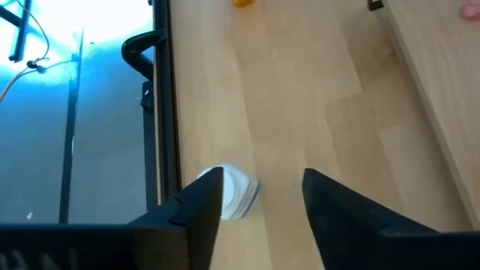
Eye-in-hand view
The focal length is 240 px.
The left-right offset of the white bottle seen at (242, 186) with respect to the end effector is 0.4 in left.
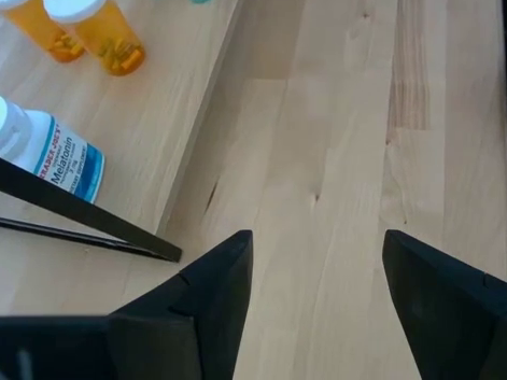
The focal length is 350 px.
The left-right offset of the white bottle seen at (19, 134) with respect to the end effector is 6.3 in left.
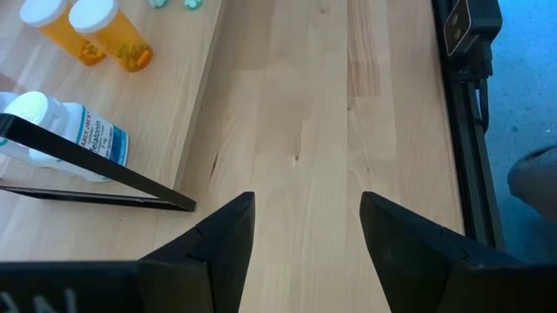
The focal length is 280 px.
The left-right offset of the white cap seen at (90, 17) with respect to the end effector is 7.3 in left.
